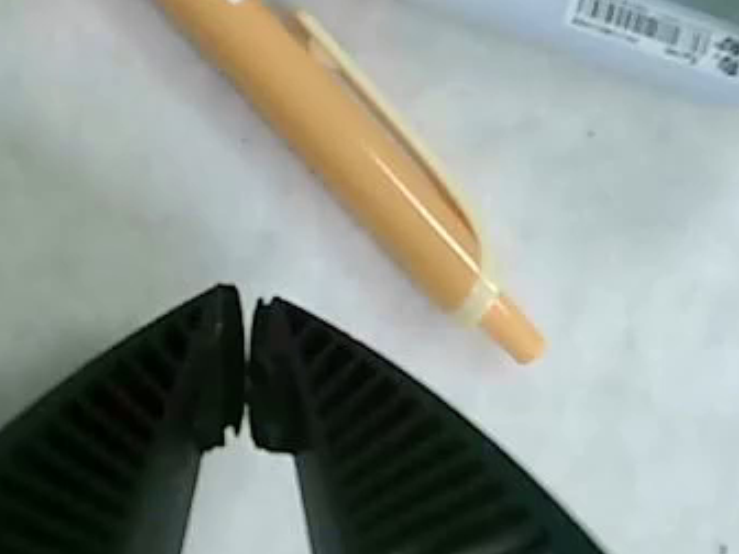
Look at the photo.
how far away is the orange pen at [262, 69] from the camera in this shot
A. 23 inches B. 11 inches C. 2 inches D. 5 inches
D
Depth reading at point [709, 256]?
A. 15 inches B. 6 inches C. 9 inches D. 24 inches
B
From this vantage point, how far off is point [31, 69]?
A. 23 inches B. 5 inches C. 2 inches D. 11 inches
B
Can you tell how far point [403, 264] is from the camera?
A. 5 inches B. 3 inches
A
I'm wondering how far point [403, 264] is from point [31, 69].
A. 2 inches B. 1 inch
A
